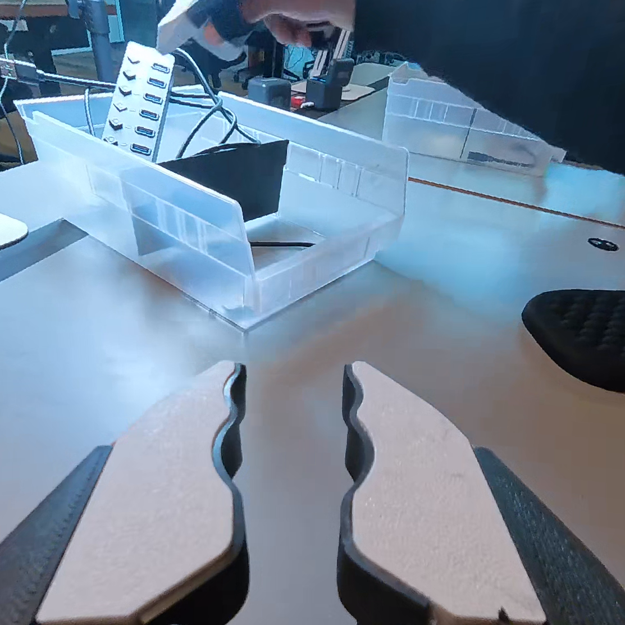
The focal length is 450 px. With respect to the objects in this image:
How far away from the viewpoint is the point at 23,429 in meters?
0.248

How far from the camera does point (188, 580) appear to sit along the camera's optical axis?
60mm

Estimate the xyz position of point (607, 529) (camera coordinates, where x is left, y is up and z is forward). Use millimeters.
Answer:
(-165, -125, 238)

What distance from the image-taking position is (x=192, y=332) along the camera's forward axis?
349mm

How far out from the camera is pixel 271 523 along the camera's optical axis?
0.216m

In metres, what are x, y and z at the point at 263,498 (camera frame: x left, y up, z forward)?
(0.027, -0.104, 0.228)

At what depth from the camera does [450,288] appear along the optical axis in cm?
45.7

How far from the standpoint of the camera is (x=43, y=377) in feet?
0.944

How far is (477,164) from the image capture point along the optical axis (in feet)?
2.715

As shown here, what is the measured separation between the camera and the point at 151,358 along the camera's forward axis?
12.44 inches

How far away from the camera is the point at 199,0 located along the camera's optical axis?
389mm
